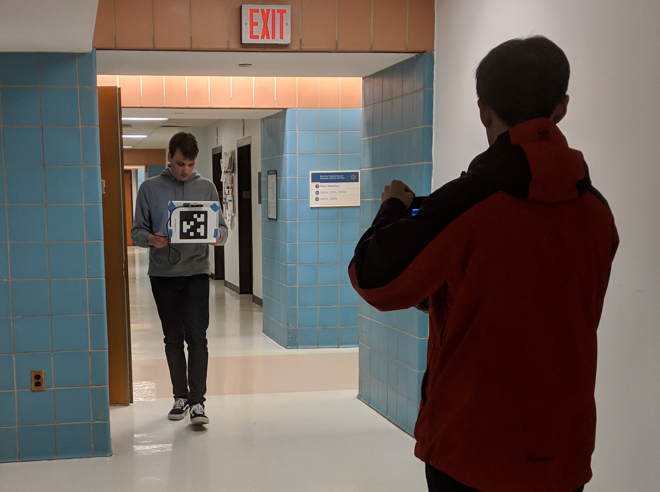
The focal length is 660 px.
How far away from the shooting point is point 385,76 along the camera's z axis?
3.94m

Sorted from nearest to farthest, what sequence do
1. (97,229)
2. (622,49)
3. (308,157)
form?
(622,49)
(97,229)
(308,157)

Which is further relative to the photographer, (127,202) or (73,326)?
(127,202)

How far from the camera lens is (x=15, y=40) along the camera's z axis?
2.78 metres

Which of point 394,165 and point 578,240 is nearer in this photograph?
point 578,240

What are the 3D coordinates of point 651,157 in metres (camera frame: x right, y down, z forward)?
(0.94, -0.26, 1.95)

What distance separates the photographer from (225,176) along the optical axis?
9984mm

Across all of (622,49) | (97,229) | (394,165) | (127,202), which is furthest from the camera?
(127,202)

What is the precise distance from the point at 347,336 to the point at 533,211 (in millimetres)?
4908

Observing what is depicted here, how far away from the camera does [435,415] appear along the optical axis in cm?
122

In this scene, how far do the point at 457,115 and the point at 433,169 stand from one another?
375 millimetres

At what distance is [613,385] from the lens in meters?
2.15

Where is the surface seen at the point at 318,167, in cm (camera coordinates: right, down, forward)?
(-10, -68, 578)

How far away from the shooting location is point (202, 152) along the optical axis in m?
12.2

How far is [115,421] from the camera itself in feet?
12.7

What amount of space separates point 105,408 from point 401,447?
151 centimetres

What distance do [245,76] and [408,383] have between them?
2.40 m

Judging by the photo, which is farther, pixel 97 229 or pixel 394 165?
pixel 394 165

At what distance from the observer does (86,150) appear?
3.15 metres

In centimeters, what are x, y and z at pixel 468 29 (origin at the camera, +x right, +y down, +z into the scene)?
(65, -101, 310)

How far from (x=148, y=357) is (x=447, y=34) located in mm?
3675

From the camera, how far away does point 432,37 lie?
3.47 meters

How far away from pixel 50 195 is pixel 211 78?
2.69m
